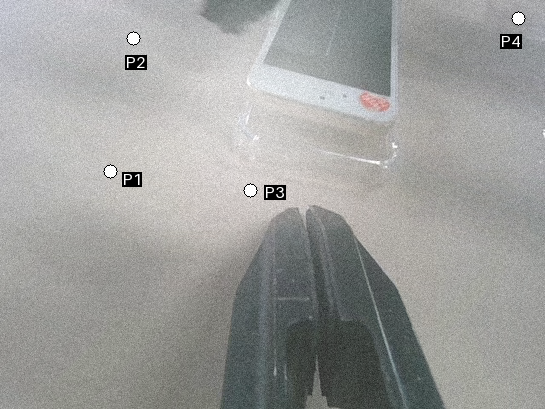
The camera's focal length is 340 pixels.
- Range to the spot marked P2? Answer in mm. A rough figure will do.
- approx. 141 millimetres
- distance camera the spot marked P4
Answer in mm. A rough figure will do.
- approx. 216 millimetres
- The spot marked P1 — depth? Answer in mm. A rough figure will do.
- approx. 105 millimetres
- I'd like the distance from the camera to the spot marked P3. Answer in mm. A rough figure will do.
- approx. 109 millimetres
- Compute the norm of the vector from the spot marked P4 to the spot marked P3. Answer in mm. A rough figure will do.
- approx. 230 millimetres
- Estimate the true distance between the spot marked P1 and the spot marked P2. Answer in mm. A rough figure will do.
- approx. 71 millimetres
